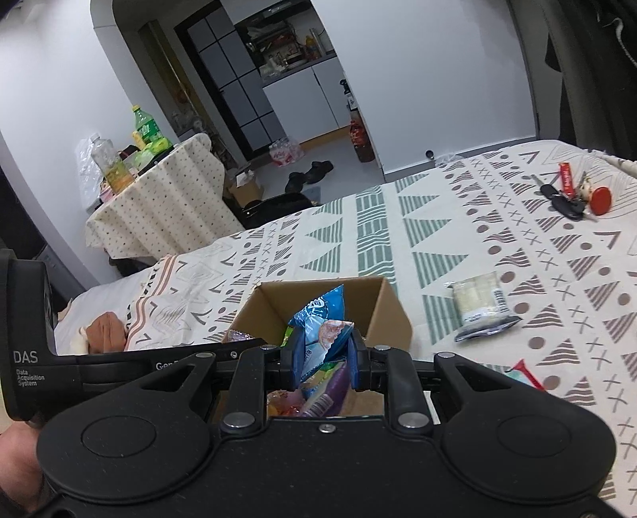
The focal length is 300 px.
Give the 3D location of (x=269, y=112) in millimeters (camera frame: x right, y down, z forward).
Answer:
(-637, -1657, 2952)

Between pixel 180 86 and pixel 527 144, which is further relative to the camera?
pixel 180 86

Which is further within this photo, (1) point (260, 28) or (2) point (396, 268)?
(1) point (260, 28)

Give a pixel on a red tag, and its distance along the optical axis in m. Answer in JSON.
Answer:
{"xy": [565, 177], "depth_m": 0.348}

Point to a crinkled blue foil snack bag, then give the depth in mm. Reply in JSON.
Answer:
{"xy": [318, 323], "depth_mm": 142}

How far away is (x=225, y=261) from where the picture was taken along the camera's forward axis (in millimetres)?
653

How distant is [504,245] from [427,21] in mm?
1287

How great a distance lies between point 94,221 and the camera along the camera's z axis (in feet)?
2.560

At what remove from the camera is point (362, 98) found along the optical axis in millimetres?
1290

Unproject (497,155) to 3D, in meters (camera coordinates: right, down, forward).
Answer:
(0.338, -0.210, 0.492)

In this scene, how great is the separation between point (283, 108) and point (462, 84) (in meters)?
1.756

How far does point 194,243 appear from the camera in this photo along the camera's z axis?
3.056ft

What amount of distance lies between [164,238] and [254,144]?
2.705m

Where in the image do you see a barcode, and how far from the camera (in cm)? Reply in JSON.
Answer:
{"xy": [500, 299], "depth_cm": 26.3}

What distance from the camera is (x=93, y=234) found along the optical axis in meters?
0.830

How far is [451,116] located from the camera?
1282mm

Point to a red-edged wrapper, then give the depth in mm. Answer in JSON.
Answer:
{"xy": [526, 372], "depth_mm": 216}

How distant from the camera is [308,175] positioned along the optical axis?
197.8cm

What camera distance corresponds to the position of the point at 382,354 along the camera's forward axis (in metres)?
0.096

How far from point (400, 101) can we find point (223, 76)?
2.404 metres
